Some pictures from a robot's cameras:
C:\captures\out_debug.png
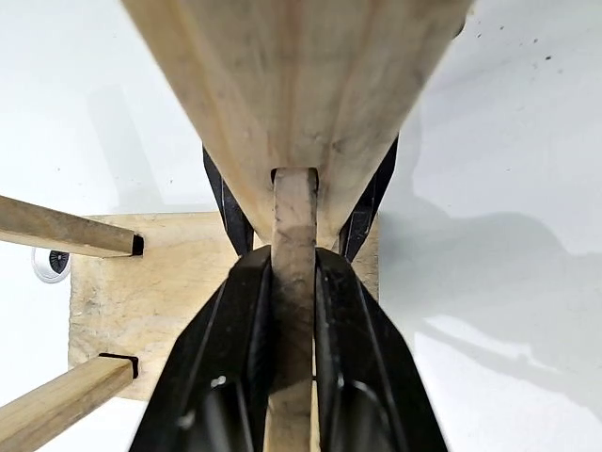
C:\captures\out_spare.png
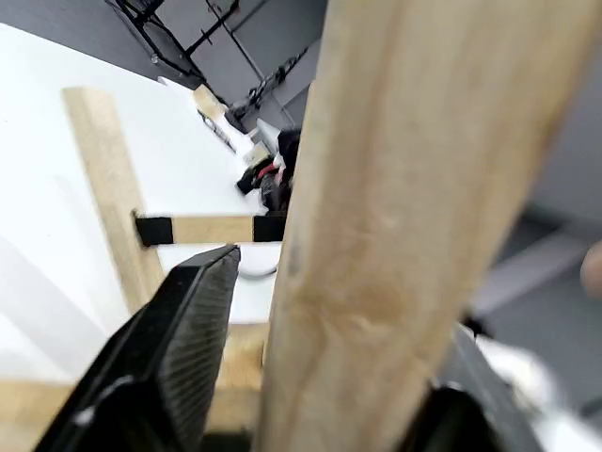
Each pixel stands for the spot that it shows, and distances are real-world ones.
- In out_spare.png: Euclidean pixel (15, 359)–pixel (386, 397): 0.221 meters.
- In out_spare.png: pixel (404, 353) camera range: 0.052 meters.
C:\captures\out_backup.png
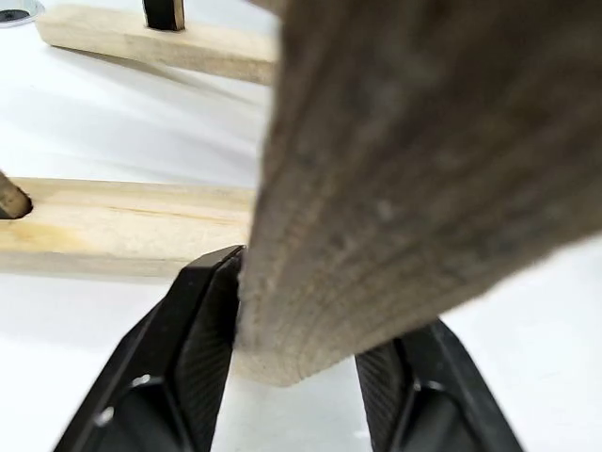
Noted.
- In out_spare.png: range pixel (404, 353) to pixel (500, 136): 0.039 meters.
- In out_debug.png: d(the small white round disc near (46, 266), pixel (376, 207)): 0.328 meters.
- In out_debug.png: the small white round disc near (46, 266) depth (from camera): 0.281 meters.
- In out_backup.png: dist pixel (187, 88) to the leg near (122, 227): 0.169 meters.
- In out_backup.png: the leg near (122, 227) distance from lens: 0.113 meters.
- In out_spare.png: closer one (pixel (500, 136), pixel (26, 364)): Pixel (500, 136).
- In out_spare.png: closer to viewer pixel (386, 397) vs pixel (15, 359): Pixel (386, 397).
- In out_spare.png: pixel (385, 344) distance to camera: 0.053 meters.
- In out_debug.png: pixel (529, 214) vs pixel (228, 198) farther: Pixel (529, 214).
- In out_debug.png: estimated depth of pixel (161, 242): 0.205 meters.
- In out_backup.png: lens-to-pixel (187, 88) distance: 0.232 meters.
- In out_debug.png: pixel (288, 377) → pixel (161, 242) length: 0.166 meters.
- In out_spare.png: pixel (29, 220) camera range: 0.233 meters.
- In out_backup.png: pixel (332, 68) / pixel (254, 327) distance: 0.061 meters.
